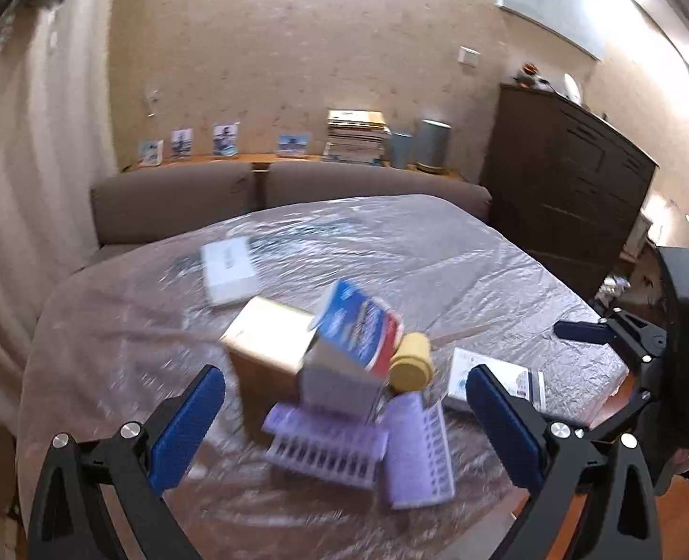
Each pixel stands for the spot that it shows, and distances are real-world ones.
(1) Can you estimate how far point (292, 179) is from point (578, 290)? Tell me briefly.
Solution: distance from point (578, 290) to point (292, 179) is roughly 145.1 cm
(2) Determine whether point (407, 136) is positioned at a distance of less than 60 cm from the camera. (Y/N)
Solution: N
(3) How far away does point (409, 398) sit from the point where this was shot? Answer in a sentence.
Solution: Relative to the camera, point (409, 398) sits at a depth of 16.9 cm.
(4) From this vantage point, how far off is point (292, 179)? Answer in a sentence.
Solution: From where the picture was taken, point (292, 179) is about 105.2 cm away.
